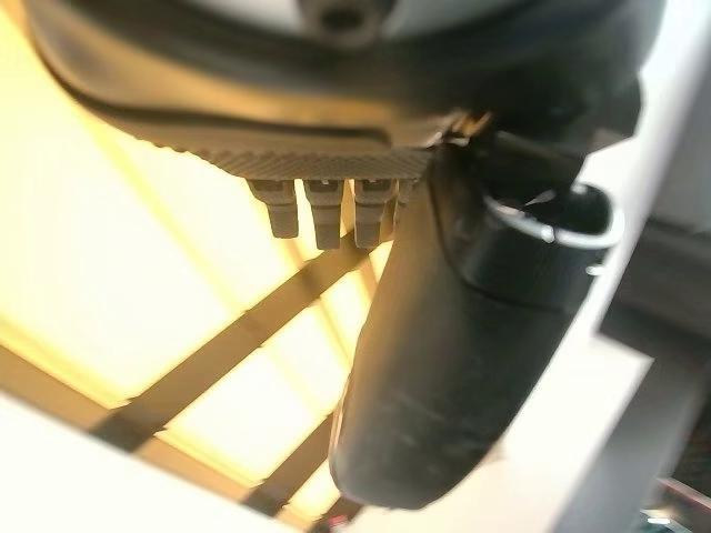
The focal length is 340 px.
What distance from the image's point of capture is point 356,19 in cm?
4.1

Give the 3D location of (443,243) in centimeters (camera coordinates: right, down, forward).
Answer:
(1.1, -0.6, 5.1)

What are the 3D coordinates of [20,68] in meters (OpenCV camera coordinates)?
(-0.336, -0.207, 0.317)

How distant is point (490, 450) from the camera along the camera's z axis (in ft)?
0.235

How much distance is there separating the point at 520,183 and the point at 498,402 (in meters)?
0.038

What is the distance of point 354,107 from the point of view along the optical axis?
0.048m

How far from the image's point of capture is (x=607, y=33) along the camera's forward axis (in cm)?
4.0

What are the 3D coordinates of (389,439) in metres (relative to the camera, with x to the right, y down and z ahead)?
(0.005, 0.037, 0.081)

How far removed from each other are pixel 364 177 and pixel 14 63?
44.8cm

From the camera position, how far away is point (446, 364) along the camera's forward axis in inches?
2.37

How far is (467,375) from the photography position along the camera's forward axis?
0.195 ft

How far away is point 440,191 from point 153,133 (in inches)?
1.86

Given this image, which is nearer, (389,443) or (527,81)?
(527,81)

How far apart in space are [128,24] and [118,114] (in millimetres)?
17

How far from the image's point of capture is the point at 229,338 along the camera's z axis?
0.696 metres

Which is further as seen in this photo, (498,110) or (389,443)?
(389,443)

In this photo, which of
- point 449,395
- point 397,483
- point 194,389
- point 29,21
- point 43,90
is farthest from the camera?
point 194,389

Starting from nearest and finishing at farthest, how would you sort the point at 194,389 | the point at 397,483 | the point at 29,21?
1. the point at 29,21
2. the point at 397,483
3. the point at 194,389

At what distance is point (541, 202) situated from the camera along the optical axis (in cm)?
5.2

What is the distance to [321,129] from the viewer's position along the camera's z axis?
55 millimetres

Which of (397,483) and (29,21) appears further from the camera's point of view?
(397,483)

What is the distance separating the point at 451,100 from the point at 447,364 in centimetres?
4.2

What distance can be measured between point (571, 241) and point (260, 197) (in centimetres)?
10.9
